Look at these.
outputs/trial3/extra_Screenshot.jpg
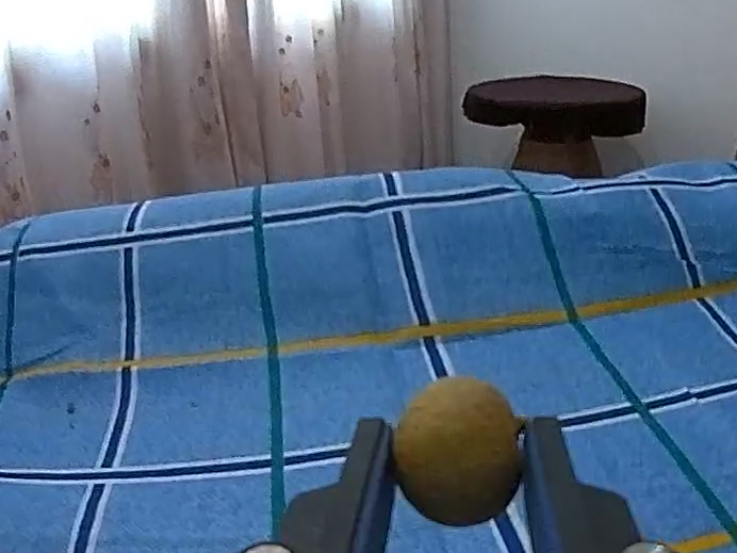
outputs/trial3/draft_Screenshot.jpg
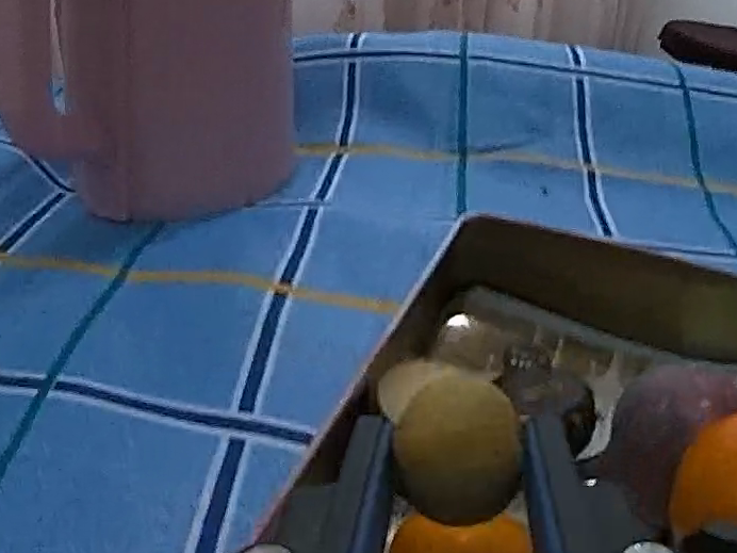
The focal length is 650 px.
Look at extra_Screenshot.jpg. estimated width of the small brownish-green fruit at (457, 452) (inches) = 0.9
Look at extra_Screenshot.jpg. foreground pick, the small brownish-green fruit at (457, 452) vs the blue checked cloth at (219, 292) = small brownish-green fruit
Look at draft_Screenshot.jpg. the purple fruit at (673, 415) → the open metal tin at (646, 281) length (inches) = 3.4
